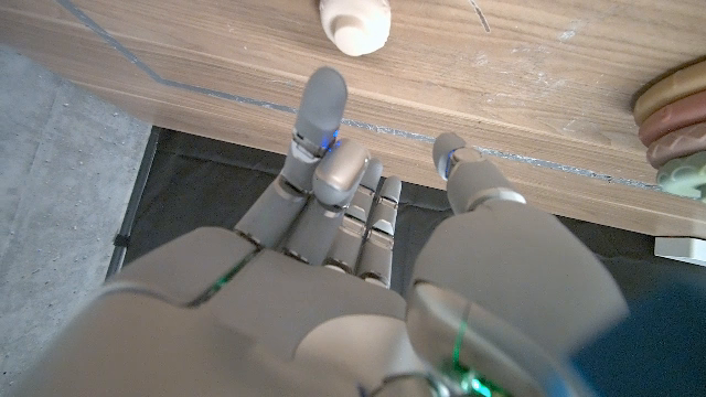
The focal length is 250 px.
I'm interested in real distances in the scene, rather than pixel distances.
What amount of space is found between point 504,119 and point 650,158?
4.49 inches

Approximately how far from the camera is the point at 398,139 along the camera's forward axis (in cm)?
37.3

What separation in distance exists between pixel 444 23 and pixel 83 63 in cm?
48.1

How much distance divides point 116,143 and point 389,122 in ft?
1.98

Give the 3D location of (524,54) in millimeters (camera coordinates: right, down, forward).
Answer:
(124, -104, 182)

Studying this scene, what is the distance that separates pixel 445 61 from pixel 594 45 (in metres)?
0.10

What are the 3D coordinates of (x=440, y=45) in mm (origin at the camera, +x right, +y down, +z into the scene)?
(65, -115, 190)

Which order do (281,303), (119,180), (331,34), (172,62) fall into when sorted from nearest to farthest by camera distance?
(281,303) < (331,34) < (172,62) < (119,180)

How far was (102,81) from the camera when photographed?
0.39m

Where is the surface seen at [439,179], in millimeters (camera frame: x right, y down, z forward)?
(175, -55, 523)

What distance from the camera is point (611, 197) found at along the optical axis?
429 millimetres

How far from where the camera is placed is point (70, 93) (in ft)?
1.43

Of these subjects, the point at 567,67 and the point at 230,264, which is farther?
the point at 567,67

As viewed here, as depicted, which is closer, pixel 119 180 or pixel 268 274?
pixel 268 274

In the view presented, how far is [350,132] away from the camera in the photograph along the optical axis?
0.39 m

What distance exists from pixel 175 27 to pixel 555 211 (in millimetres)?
752

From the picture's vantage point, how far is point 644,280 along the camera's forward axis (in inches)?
24.31

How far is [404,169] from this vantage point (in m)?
0.51

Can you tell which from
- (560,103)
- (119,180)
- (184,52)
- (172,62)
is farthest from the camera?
(119,180)

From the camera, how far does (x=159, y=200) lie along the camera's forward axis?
588mm

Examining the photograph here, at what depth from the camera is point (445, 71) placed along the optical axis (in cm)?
21.6

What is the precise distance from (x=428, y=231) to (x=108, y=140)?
0.72 meters

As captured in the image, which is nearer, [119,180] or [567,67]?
[567,67]
